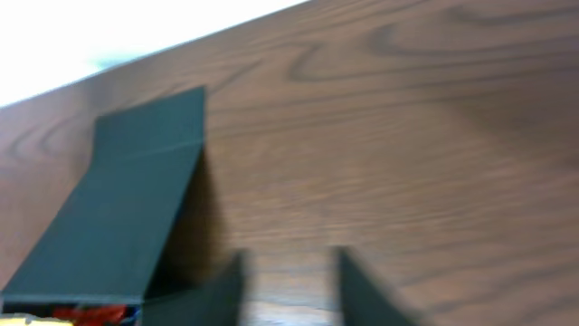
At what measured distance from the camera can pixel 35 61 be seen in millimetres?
459

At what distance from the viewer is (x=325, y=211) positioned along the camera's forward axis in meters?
0.283

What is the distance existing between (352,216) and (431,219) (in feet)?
0.220

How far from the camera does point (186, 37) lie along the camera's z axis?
411 mm

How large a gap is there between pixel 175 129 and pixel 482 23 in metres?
0.354

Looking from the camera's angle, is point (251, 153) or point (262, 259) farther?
point (251, 153)

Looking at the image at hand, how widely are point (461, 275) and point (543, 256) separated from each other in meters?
0.057

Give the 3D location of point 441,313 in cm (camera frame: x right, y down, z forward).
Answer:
(12.2, 12.0, 22.9)

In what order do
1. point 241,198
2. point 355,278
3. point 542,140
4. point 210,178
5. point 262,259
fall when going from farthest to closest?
point 210,178 → point 241,198 → point 262,259 → point 542,140 → point 355,278

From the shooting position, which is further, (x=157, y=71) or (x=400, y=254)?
(x=157, y=71)

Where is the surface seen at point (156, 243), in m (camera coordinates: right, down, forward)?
(-0.122, 0.077, 0.274)

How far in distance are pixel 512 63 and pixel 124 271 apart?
0.392 m

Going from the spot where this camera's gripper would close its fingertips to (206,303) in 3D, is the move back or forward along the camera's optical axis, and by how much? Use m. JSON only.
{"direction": "back", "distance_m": 0.026}

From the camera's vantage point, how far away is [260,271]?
294 mm

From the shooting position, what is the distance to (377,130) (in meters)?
0.282

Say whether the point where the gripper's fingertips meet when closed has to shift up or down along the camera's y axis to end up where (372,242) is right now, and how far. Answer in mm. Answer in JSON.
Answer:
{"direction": "down", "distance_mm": 37}

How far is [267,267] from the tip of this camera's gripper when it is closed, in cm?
21.0

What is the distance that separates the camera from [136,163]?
0.382m

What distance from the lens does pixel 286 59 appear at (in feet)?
1.120

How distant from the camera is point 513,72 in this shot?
250mm

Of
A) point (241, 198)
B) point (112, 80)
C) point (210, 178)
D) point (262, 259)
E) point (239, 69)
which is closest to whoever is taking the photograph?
point (262, 259)

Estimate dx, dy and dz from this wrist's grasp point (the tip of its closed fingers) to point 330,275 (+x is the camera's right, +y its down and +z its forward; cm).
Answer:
(4.0, 6.9, 17.3)

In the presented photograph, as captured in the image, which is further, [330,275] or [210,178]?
[210,178]

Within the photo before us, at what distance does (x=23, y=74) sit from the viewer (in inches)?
19.29

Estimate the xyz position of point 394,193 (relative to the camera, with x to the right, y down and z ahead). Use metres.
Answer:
(0.097, 0.029, 0.263)

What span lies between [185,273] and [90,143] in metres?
0.260

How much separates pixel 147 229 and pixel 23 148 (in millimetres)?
384
